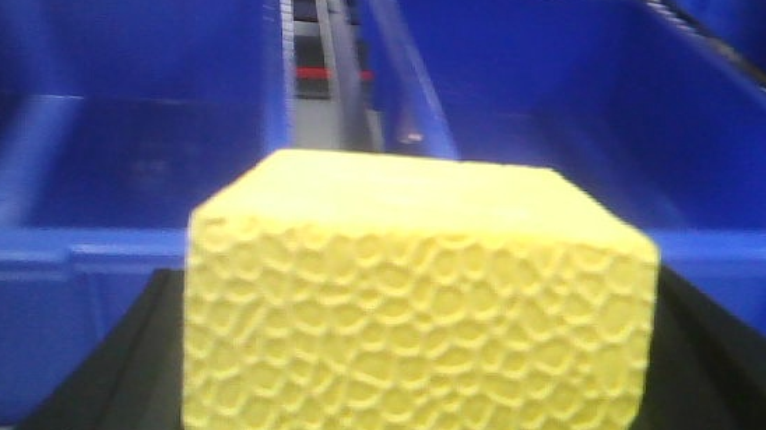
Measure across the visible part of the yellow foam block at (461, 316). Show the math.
Real size ≈ 5.5 cm
Edge pixels: (185, 316), (652, 316)
Size in pixels = 652 - 185 = 467 px
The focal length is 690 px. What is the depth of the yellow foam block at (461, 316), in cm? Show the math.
Depth = focal length · real size / size in pixels = 690 · 5.5 / 467 = 8.1 cm
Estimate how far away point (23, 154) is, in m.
0.698
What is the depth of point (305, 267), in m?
0.077
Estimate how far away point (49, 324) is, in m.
0.377
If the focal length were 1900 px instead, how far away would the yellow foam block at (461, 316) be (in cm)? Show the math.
Depth = focal length · real size / size in pixels = 1900 · 5.5 / 467 = 22.4 cm
